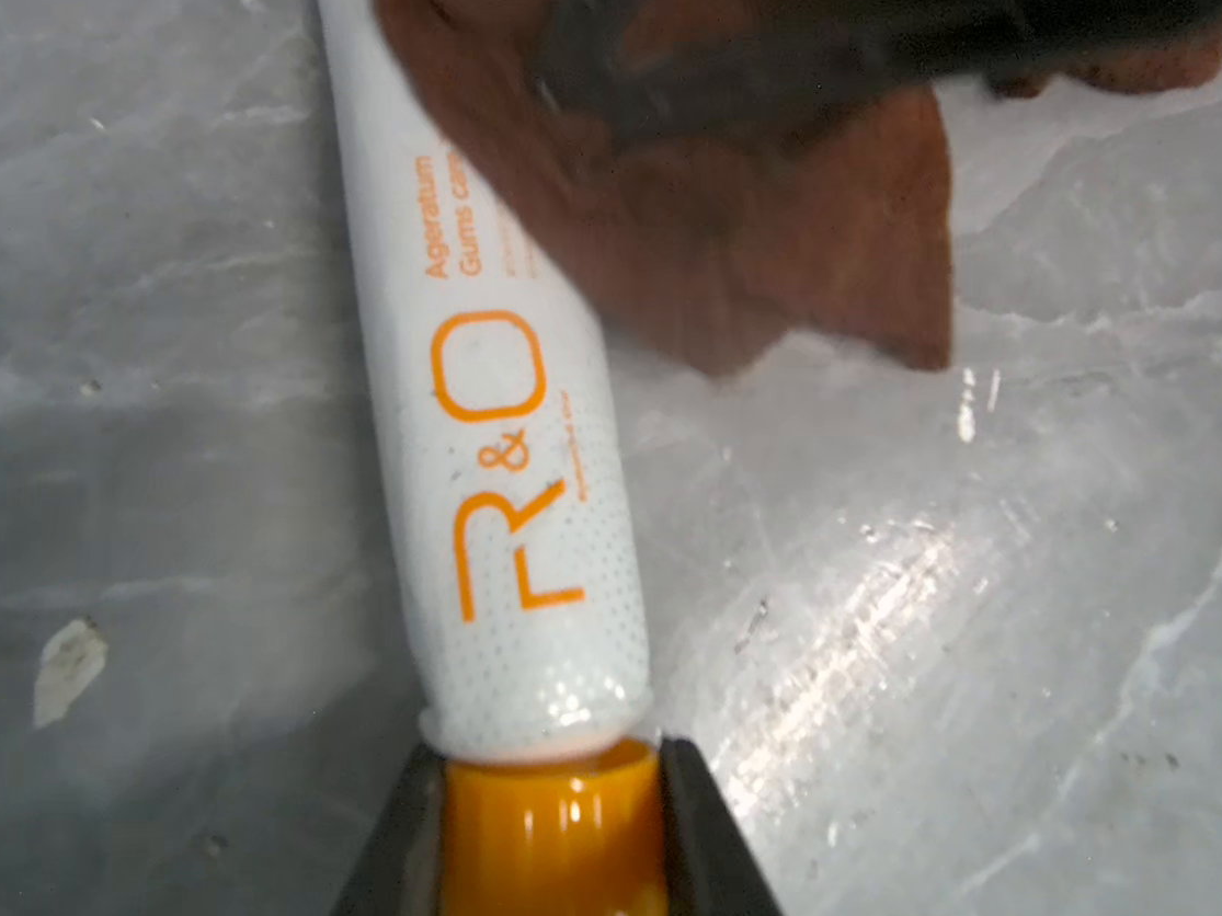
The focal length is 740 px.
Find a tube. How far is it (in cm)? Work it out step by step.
Position in the image: (482, 336)
Edge pixels: (372, 403), (607, 377)
Size in the image = sqrt((607 - 372)**2 + (403 - 377)**2) = 236 px
Real size ~ 3.4 cm
Depth = focal length * real size / size in the image = 740 * 3.4 / 236 = 10.7 cm
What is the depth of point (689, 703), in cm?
11.3
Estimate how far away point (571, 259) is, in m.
0.11
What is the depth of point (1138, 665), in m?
0.12
